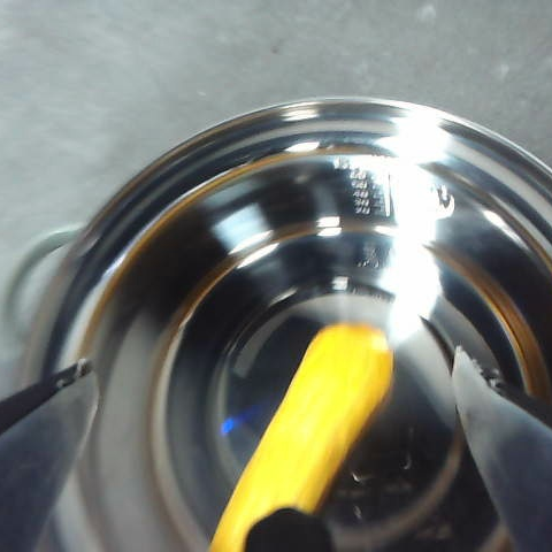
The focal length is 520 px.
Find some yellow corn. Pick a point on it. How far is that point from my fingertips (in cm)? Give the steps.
Where the fingertips would meet: at (279, 374), depth: about 13.4 cm
Yellow corn: at (340, 384), depth: about 23.2 cm
Forward = object depth - fingertip depth = 23.2 - 13.4 = 9.8 cm
Right of the fingertips: about 2.8 cm
Down from the fingertips: about 2.3 cm
Straight-line distance = sqrt(forward^2 + right^2 + down^2) = sqrt(9.8^2 + 2.8^2 + 2.3^2) = 10.4 cm
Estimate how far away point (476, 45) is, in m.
0.390
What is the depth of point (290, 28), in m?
0.440
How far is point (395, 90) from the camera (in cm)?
39.1
